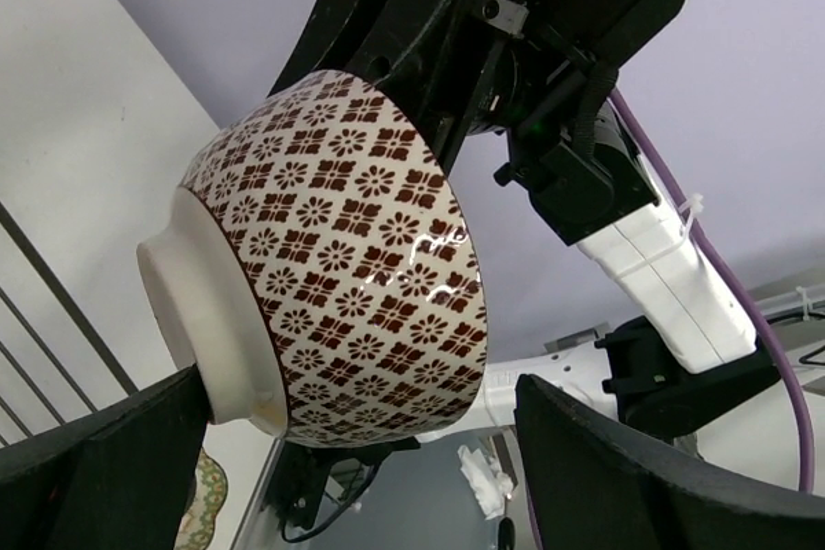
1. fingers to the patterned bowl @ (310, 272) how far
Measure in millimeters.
48 millimeters
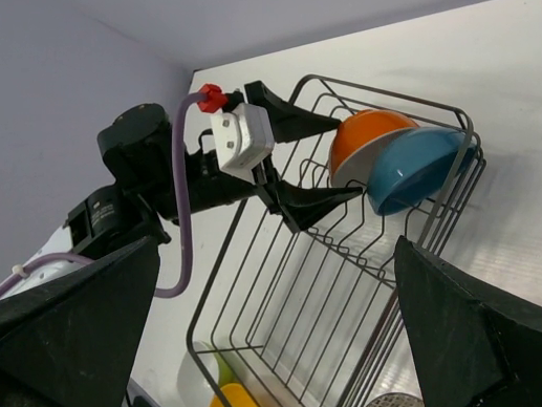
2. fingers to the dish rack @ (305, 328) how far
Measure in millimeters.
448 millimeters
